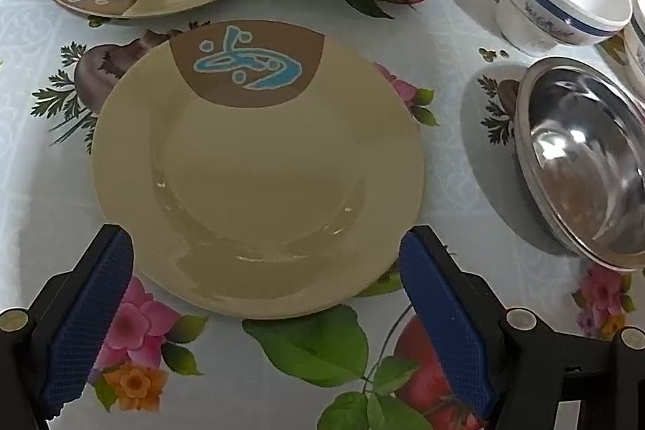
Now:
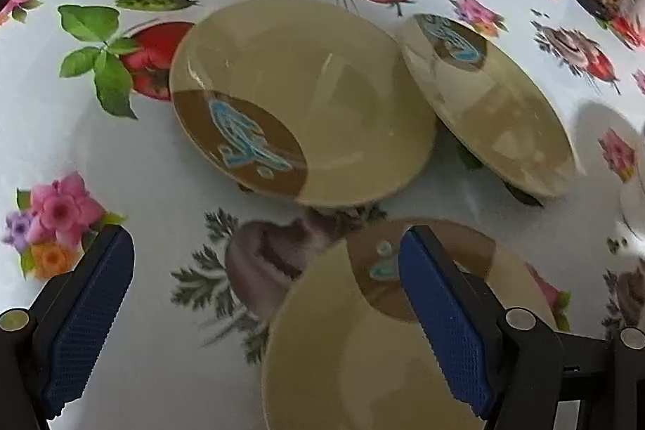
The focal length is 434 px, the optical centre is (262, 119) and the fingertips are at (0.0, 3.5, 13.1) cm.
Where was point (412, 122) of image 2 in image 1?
out of view
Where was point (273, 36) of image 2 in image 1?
out of view
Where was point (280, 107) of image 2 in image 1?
out of view
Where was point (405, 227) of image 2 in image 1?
[229, 28]
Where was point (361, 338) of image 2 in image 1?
[186, 125]
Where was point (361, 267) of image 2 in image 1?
[185, 63]
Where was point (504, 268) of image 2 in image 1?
[341, 62]
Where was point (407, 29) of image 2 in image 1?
out of view
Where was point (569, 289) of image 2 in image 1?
[432, 87]
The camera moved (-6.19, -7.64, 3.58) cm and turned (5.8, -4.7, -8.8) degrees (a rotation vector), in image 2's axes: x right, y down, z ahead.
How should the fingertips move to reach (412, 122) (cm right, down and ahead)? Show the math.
In image 1: out of view, so can't triangulate
Estimated depth ≈ 23.0 cm
Right of the camera ≈ 8.3 cm
Down from the camera ≈ 0.1 cm
Offset = (right, down, depth) - fingertips = (8.3, 0.1, 23.0) - (0.0, 3.5, 13.1) = (8.3, -3.4, 9.9) cm
Is that point where the fingertips would close? no
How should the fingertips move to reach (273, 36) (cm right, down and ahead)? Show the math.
In image 1: out of view, so can't triangulate
Estimated depth ≈ 26.1 cm
Right of the camera = (x - centre x) × depth / focal length = (273 - 262) × 26.1 / 434 = 0.7 cm
Down from the camera = (y - centre y) × depth / focal length = (36 - 119) × 26.1 / 434 = -5.0 cm
Offset = (right, down, depth) - fingertips = (0.7, -5.0, 26.1) - (0.0, 3.5, 13.1) = (0.7, -8.5, 13.0) cm
Is that point where the fingertips would close? no
